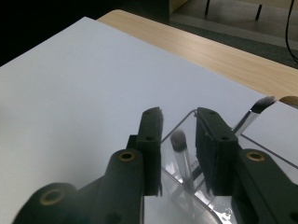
| closer to camera (the spot at x=274, y=63 vs the spot at x=289, y=123) | the spot at x=289, y=123 |
| the spot at x=179, y=215 depth (from camera) | 0.218 metres |
| viewer distance to the spot at x=251, y=125 | 0.263 metres |
| viewer distance to the spot at x=116, y=43 | 0.449 metres |
| measured depth of the spot at x=93, y=127 | 0.318 metres |
| the spot at x=8, y=92 z distance from camera | 0.418 metres |
| the spot at x=93, y=127 ↔ the spot at x=8, y=92 distance | 0.227 metres |
